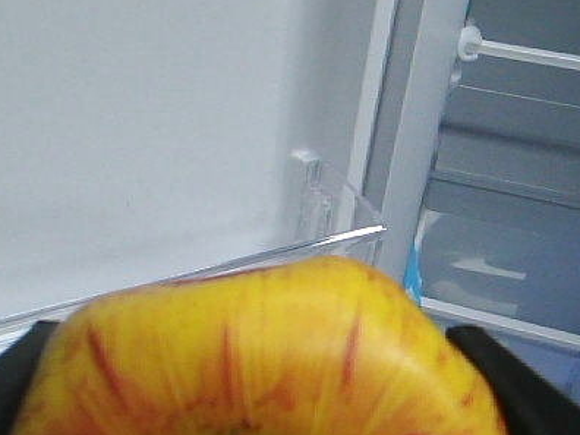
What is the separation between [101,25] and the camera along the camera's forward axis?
0.346 m

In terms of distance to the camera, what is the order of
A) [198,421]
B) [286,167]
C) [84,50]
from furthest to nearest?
1. [286,167]
2. [84,50]
3. [198,421]

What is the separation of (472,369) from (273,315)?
27 millimetres

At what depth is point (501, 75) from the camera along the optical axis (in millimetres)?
1018

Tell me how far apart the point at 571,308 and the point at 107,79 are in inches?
39.31

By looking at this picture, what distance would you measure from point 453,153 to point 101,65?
0.781 meters

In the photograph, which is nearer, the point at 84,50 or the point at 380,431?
the point at 380,431

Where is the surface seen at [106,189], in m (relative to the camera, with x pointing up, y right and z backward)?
(0.015, -0.101, -0.394)

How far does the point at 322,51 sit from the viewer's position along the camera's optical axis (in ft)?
1.362

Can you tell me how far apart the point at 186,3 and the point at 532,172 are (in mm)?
807

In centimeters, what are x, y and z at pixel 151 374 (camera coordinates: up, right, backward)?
(-1.8, -1.6, -8.4)

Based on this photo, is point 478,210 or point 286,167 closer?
point 286,167

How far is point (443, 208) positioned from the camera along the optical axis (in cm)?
109.9

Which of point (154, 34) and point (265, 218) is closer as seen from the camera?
point (154, 34)

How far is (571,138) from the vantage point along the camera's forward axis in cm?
104.3

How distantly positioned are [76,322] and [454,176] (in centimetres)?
102.2

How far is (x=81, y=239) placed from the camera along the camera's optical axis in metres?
0.401

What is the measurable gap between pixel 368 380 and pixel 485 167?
1.025 meters

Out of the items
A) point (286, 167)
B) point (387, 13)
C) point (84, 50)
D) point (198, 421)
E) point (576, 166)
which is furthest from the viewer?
point (576, 166)

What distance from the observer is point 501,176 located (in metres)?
1.071

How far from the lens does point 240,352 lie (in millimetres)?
83

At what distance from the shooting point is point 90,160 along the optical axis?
379mm

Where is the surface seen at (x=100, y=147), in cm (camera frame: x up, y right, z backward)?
(3.7, -10.0, -37.9)
